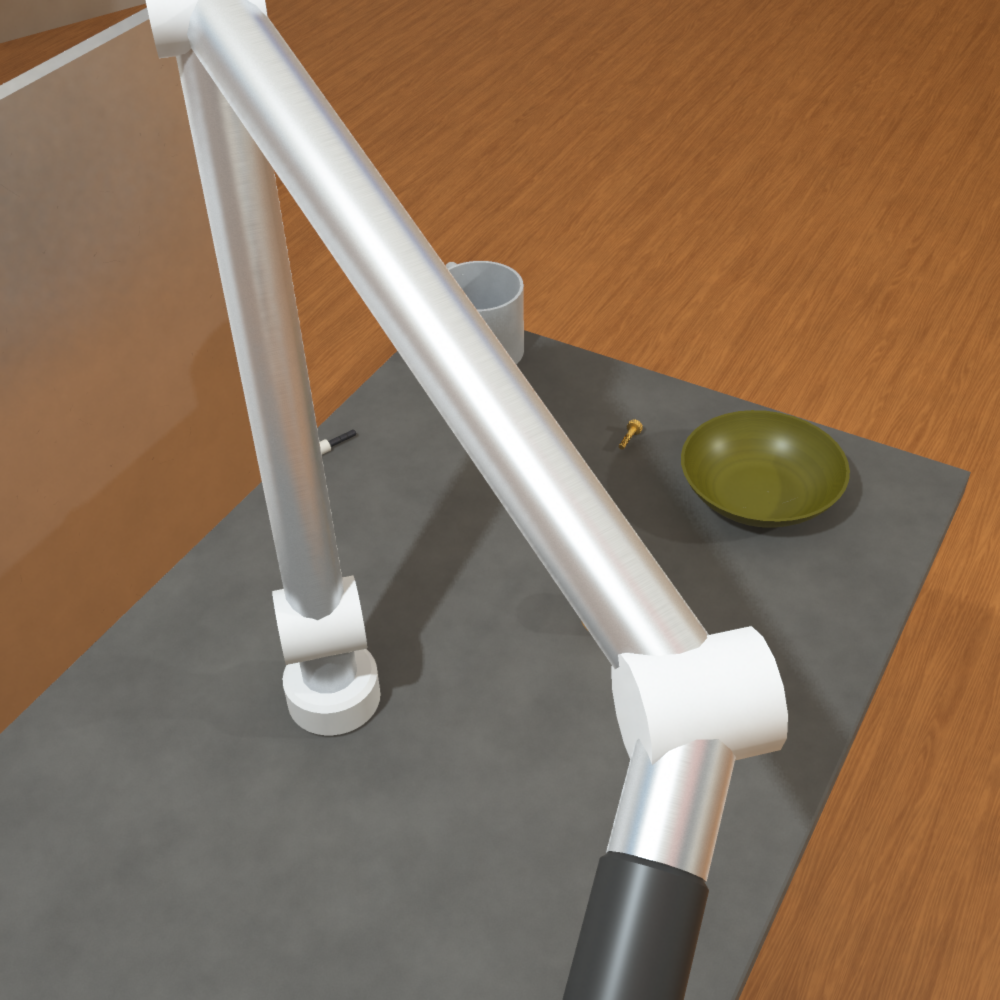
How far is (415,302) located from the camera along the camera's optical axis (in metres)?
0.572

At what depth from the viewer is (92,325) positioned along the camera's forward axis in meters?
1.223

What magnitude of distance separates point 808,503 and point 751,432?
91mm

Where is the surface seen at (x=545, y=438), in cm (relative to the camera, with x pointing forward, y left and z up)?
(55.0, -2.0, 2.7)

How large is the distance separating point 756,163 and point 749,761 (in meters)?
2.500

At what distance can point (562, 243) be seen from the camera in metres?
2.890

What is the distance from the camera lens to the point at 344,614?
34.35 inches

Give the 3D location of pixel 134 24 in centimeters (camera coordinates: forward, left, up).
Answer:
(114.7, 33.5, 43.5)

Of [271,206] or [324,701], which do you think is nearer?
[271,206]

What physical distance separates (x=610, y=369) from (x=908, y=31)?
9.671 feet

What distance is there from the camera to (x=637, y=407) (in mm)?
1209

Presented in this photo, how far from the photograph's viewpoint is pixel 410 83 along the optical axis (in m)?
3.512

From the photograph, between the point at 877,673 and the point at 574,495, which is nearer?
the point at 574,495

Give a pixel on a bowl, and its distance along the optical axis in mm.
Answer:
(764, 468), 1135 mm

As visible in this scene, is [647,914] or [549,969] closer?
[647,914]

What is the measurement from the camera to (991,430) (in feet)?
7.803

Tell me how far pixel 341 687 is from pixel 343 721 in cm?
2.5

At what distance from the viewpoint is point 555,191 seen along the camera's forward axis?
3062 millimetres
